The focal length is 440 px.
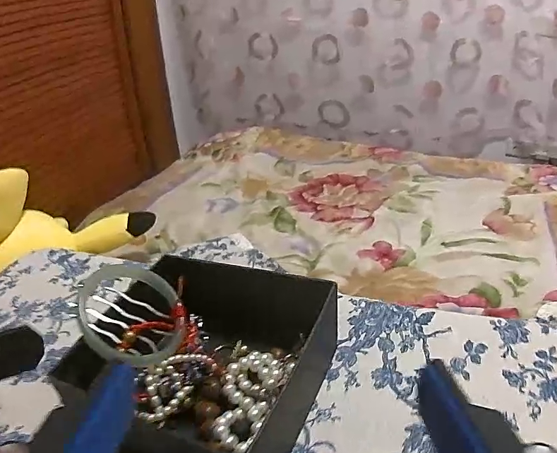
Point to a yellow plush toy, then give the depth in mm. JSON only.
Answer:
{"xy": [10, 237], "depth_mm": 640}

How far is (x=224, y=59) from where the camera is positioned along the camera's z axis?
2.133m

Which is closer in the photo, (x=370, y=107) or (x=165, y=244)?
(x=165, y=244)

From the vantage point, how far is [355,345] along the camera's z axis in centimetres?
28.5

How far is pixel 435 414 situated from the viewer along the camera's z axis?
0.092 metres

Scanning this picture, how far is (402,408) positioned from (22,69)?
1078 mm

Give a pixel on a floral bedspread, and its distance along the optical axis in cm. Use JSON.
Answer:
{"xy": [419, 215], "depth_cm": 101.0}

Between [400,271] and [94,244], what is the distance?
1.863ft

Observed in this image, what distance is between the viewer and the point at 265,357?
0.250 metres

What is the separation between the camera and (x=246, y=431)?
213 millimetres

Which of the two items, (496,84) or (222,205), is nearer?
(222,205)

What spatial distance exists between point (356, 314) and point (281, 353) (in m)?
0.068

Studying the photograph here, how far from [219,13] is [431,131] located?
1.200 metres

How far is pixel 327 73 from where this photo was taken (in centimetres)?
199.1

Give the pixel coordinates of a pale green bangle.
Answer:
[130,313]

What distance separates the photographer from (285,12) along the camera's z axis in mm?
1912

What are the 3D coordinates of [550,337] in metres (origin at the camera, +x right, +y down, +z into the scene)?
(0.194, 0.076, 0.259)

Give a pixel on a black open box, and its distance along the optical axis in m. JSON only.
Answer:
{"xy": [285, 299], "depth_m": 0.272}

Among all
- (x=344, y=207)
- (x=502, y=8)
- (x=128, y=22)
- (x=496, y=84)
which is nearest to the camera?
(x=344, y=207)

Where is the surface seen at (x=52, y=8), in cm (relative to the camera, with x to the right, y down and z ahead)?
(-58.8, -58.1, 93.0)

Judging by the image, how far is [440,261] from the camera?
2.742 feet
